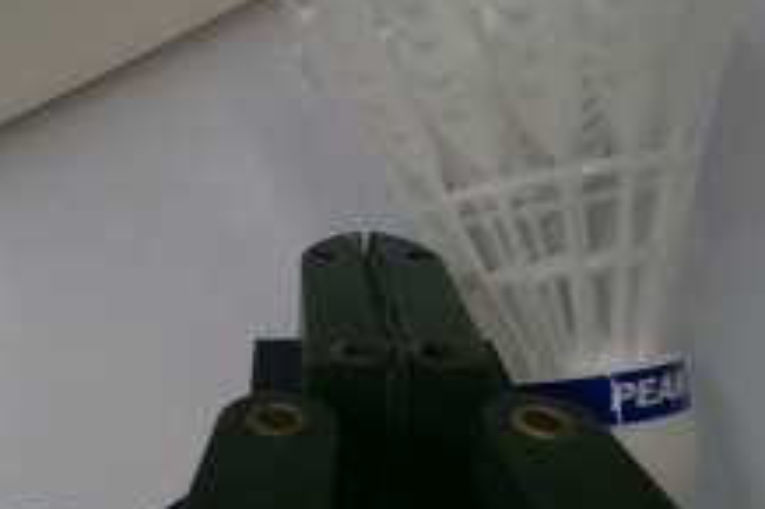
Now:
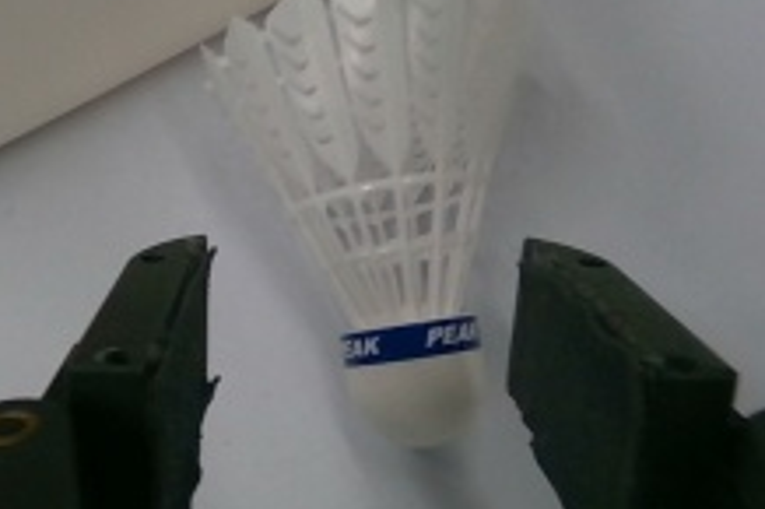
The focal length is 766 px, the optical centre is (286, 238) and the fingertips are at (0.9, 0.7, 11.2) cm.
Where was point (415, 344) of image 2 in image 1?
[596, 406]
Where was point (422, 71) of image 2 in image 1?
[602, 5]
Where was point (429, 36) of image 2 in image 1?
out of view
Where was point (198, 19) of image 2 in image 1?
out of view
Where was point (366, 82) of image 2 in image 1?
[514, 27]
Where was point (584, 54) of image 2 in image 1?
out of view
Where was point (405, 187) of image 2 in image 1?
[575, 181]
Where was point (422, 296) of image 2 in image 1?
[601, 336]
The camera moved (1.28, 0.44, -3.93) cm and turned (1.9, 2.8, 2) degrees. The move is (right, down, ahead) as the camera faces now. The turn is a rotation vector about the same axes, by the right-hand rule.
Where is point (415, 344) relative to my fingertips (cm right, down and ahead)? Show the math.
In image 1: (596, 406)
Lens distortion: small
With the camera's turn undone = (596, 406) rotated by (-1.9, -2.8, -2) degrees = (561, 419)
Parallax in x = 561 - 415 = 146 px
Pixels from centre = 561 - 286 = 275 px
Depth = (focal length · move right - pixels from centre · move ahead) / parallax = (766 · 1.28 - 275 · (-3.93)) / 146 = (980.48 - (-1080.75)) / 146 = 2061.23 / 146 = 14.1 cm
Right of the camera = (x - centre x) · depth / focal length = (415 - 286) · 14.1 / 766 = 2.4 cm
Down from the camera = (y - centre y) · depth / focal length = (344 - 238) · 14.1 / 766 = 2.0 cm
Offset = (right, down, depth) - fingertips = (2.4, 2.0, 14.1) - (0.9, 0.7, 11.2) = (1.5, 1.3, 2.9) cm
Is that point where the fingertips would close? no
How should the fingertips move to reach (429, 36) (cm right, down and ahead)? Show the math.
In image 1: out of view, so can't triangulate
Estimated depth ≈ 14.3 cm
Right of the camera = (x - centre x) · depth / focal length = (429 - 286) · 14.3 / 766 = 2.7 cm
Down from the camera = (y - centre y) · depth / focal length = (36 - 238) · 14.3 / 766 = -3.8 cm
Offset = (right, down, depth) - fingertips = (2.7, -3.8, 14.3) - (0.9, 0.7, 11.2) = (1.8, -4.5, 3.1) cm
Is that point where the fingertips would close? no
